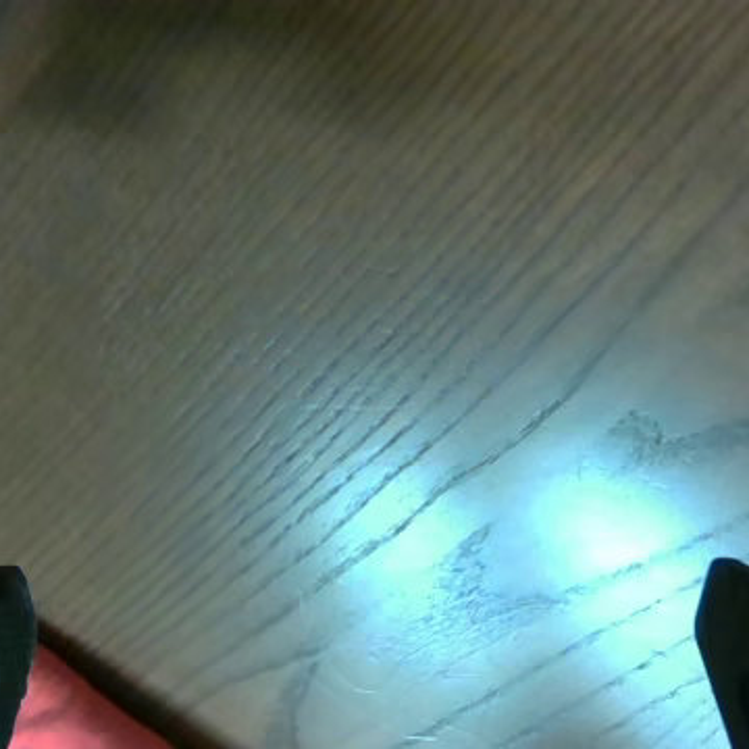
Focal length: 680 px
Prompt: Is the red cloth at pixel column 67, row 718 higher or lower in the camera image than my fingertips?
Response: lower

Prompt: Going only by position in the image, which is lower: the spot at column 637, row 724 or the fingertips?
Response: the spot at column 637, row 724

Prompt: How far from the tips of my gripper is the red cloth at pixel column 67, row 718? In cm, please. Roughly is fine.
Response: 20 centimetres

